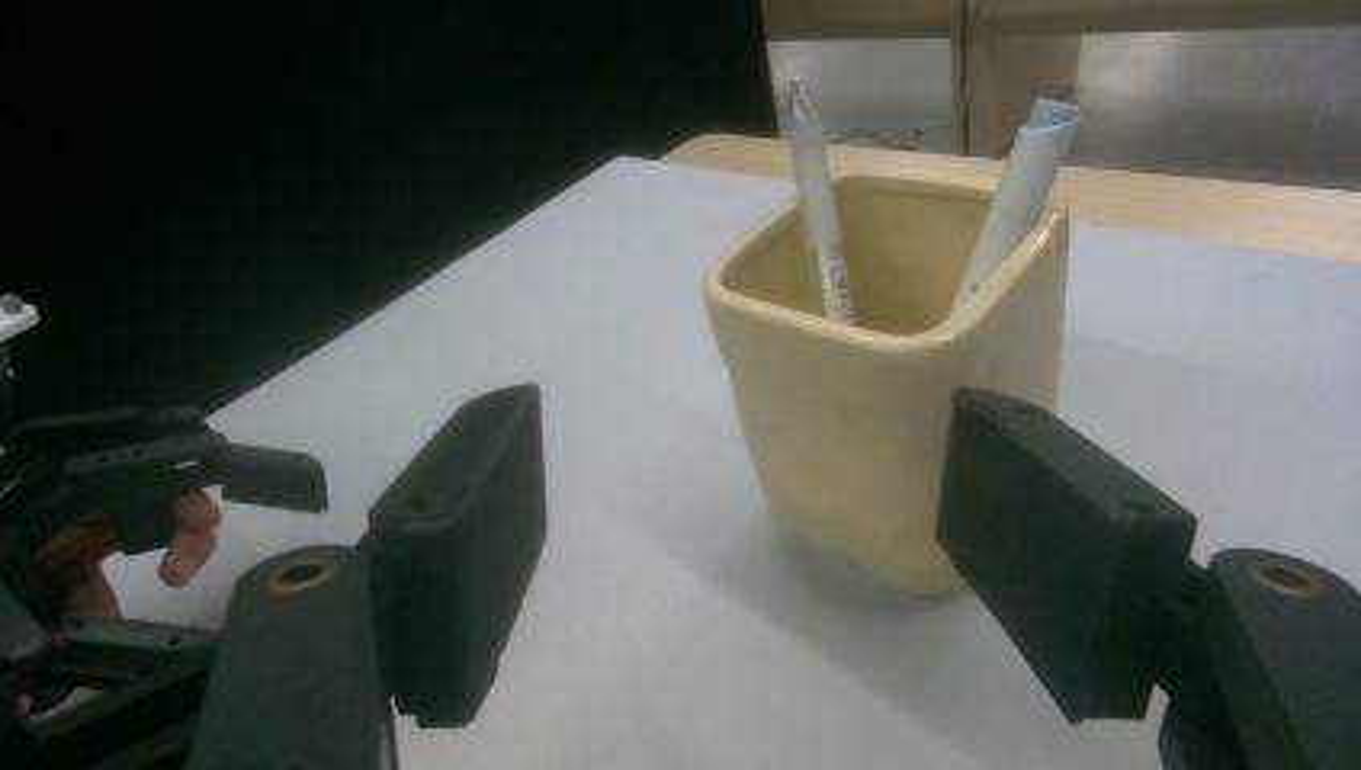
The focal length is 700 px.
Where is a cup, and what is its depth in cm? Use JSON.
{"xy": [842, 386], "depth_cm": 18.0}
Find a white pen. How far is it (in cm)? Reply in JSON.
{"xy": [807, 126], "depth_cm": 21.7}
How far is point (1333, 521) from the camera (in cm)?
21.7
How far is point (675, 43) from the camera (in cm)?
132.7
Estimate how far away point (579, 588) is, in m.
0.274
